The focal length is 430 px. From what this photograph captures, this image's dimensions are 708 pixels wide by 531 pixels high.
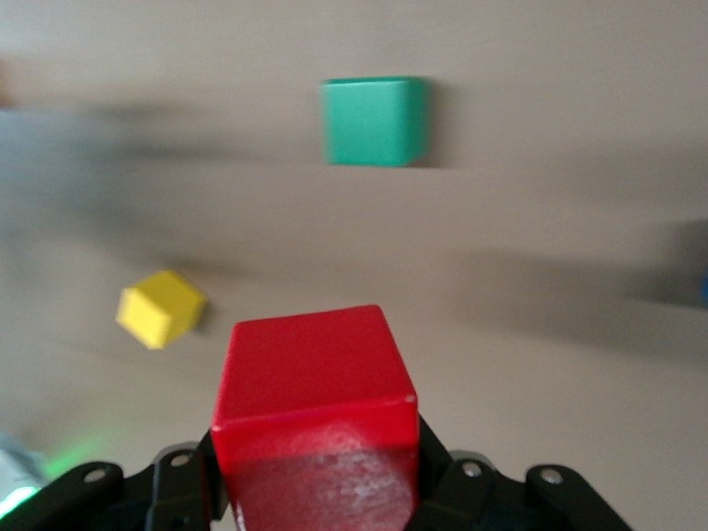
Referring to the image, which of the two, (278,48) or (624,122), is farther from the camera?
(278,48)

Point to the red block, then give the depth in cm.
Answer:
(314, 409), 10.8 cm

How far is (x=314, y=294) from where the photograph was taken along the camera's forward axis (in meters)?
0.375

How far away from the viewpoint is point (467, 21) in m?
0.255

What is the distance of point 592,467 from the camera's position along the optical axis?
329 mm

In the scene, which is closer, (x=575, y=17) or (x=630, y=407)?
(x=575, y=17)

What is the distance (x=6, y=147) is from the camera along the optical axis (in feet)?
1.546

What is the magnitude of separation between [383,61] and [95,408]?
0.611 metres

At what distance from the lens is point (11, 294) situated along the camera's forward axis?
582 mm

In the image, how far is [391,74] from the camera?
283 mm

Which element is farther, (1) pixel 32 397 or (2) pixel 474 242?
(1) pixel 32 397

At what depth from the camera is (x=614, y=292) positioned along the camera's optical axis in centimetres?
27.7

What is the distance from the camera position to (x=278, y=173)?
1.133ft

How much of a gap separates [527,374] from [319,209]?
0.204 m

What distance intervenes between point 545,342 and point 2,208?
2.022 ft

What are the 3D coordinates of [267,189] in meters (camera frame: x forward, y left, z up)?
(0.355, 0.074, 0.064)

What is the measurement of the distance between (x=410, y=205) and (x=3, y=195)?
50.0cm

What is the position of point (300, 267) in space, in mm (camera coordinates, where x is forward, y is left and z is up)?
(370, 49, 0)
